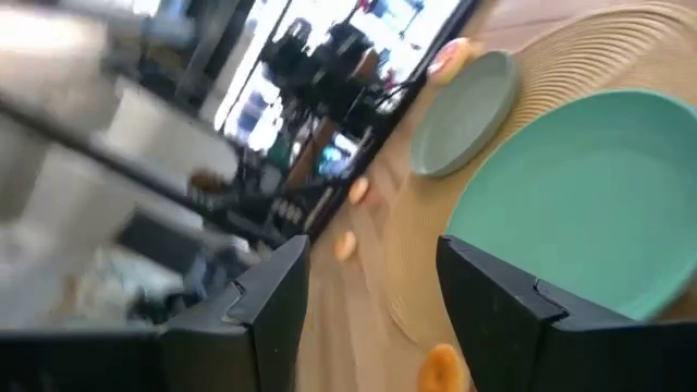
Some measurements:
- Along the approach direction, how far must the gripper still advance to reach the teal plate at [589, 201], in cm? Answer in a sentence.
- Moving straight along its axis, the tool tip reaches the level of the teal plate at [589, 201] after 12.9 cm.
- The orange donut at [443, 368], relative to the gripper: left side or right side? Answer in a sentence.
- In the photo, the orange donut at [443, 368] is found to the right of the gripper.
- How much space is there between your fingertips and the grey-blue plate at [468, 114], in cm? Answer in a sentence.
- The grey-blue plate at [468, 114] sits 40.1 cm from the gripper's fingertips.
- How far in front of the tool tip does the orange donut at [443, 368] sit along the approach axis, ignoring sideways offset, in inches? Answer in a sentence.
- Looking down the gripper's axis, the fingertips are behind the orange donut at [443, 368] by 4.1 in.
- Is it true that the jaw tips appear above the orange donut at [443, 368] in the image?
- Yes.
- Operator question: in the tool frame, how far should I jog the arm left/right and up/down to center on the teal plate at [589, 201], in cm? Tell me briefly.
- Go 15.7 cm to the right and 3.4 cm down.
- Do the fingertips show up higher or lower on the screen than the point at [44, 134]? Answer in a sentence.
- In the image, the fingertips appear lower than the point at [44, 134].
